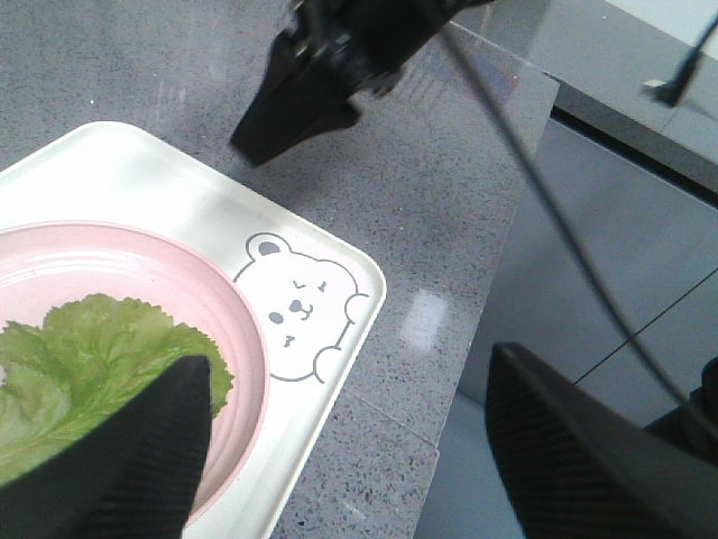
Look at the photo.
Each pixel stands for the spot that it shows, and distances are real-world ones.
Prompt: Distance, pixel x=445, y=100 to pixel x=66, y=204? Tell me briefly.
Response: 42.2 cm

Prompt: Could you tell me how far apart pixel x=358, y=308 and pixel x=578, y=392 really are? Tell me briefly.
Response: About 30.7 cm apart.

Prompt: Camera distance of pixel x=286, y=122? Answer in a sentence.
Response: The depth is 29.1 cm.

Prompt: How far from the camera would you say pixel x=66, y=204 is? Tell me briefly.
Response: Maybe 37.7 cm.

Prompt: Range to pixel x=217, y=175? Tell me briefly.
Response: About 43.5 cm from the camera.

